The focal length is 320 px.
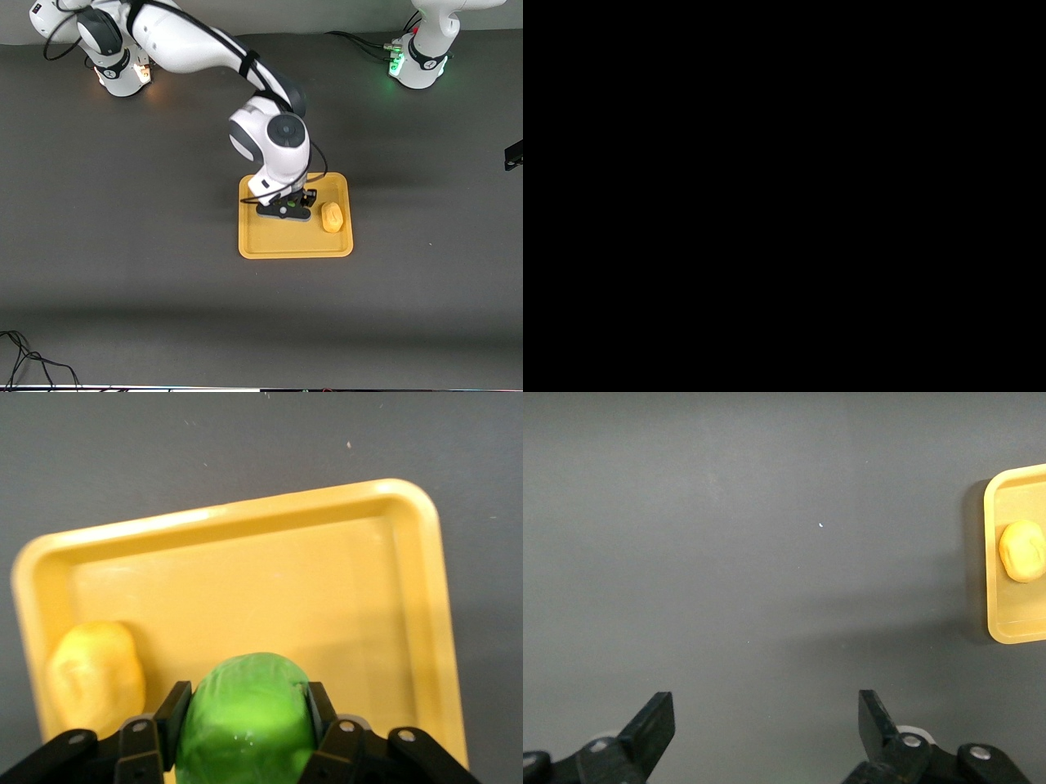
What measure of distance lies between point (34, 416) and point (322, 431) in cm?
24.7

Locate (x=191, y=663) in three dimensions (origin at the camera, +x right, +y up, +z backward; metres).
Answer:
(-0.063, -0.065, -0.278)

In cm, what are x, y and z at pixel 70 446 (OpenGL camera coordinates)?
(-16.7, 12.4, -27.1)

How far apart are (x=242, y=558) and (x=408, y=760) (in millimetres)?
203

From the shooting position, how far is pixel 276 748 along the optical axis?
121mm

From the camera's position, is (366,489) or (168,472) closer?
(366,489)

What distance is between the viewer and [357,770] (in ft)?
0.328

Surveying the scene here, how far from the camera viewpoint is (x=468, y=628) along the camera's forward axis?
0.269m

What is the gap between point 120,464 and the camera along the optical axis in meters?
0.271

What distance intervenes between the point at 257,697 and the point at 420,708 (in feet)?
0.676

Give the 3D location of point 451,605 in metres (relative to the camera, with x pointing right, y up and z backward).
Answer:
(0.161, -0.014, -0.268)

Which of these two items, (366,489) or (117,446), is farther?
(117,446)

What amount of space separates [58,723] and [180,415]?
274 mm

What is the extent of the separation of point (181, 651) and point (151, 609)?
4.6 centimetres

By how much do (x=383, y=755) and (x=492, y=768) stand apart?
0.258 m

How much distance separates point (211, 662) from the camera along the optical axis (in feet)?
0.912

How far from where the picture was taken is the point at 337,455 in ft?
0.868

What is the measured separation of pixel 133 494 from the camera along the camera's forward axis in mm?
272

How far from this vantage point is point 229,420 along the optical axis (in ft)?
0.872

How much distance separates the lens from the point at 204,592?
274 millimetres
